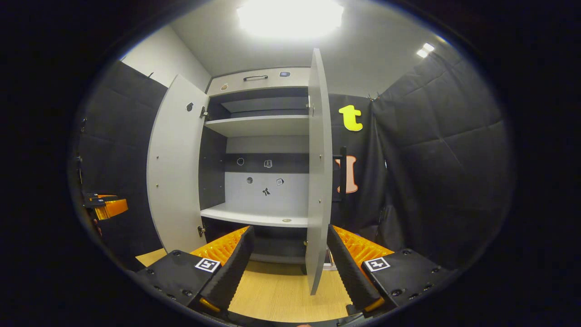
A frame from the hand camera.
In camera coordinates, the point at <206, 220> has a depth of 52.9 cm.
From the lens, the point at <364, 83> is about 91.9 cm away.
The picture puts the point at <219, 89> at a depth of 52.8 cm.
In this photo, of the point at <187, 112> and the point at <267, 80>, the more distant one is the point at <267, 80>.
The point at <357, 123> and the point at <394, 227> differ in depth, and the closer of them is the point at <394, 227>.
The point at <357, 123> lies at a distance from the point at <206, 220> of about 114.8 cm.
